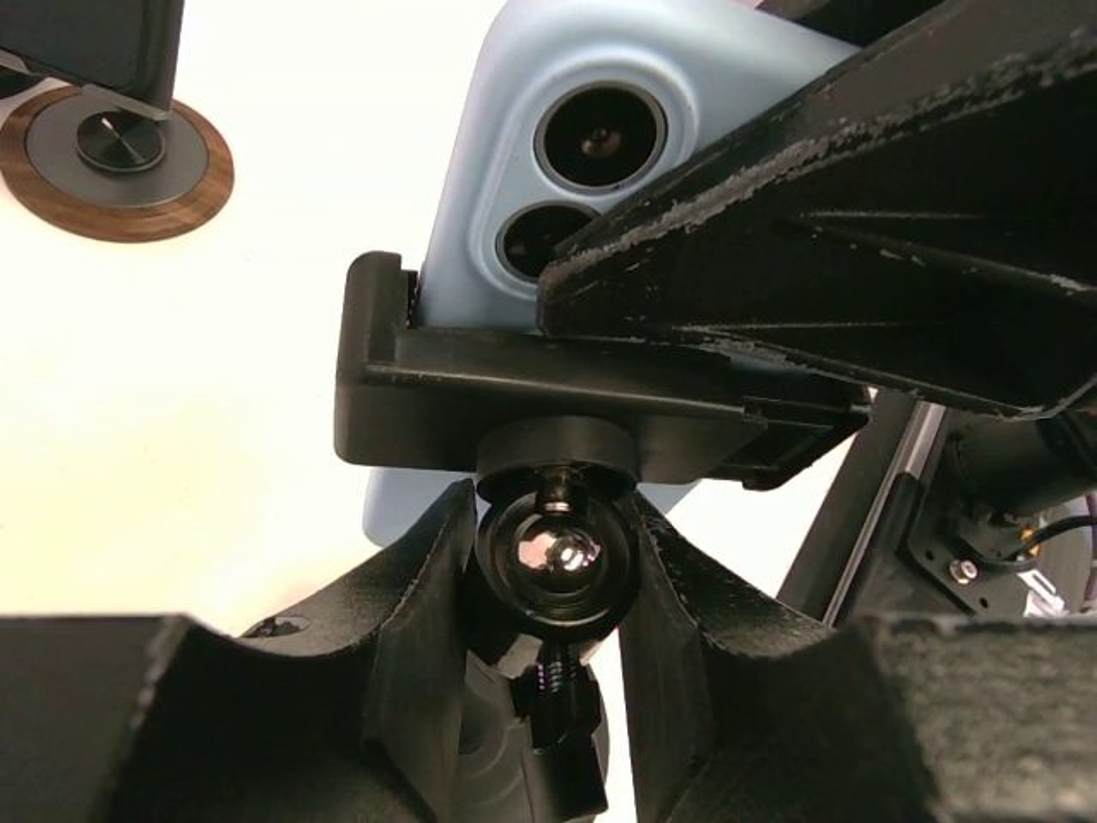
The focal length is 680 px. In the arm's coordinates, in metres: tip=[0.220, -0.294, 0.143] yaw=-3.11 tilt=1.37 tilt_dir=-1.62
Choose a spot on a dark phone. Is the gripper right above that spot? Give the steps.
Dark phone: at (108, 43)
Where the gripper would land: (544, 499)
Gap right in the picture ≈ -0.143 m
Gap up in the picture ≈ 0.177 m
Picture right, in the arm's axes = (cos(yaw), sin(yaw)) = (cos(-3.11), sin(-3.11)) = (-1.000, -0.032)
Picture up, in the arm's axes = (-sin(yaw), cos(yaw)) = (0.032, -1.000)
Move = gap right · picture right + gap up · picture up = -0.143 · (-1.000, -0.032) + 0.177 · (0.032, -1.000) = (0.149, -0.172) m
Target = tip + move = (0.220, -0.294) + (0.149, -0.172) = (0.369, -0.466) m
Distance to move = √(0.149² + (-0.172)²) = 0.228 m
Lined up (within 0.02 m)? 0.228 ≥ 0.02, so no
